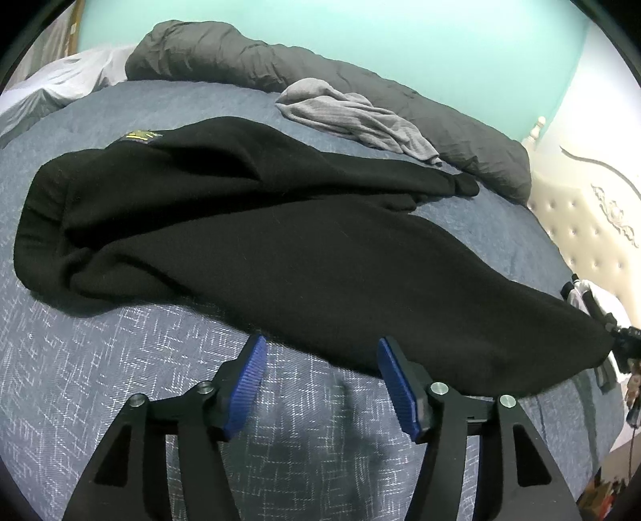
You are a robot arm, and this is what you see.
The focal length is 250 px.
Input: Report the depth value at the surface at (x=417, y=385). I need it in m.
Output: The surface at (x=417, y=385) sits about 0.08 m away.
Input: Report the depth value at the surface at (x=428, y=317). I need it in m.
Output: The surface at (x=428, y=317) sits about 0.20 m away.
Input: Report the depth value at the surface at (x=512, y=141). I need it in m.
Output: The surface at (x=512, y=141) sits about 0.79 m away.
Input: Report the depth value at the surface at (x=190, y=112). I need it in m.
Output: The surface at (x=190, y=112) sits about 0.38 m away.
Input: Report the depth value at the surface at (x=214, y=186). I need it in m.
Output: The surface at (x=214, y=186) sits about 0.16 m away.
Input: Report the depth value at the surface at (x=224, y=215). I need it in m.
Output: The surface at (x=224, y=215) sits about 0.18 m away.
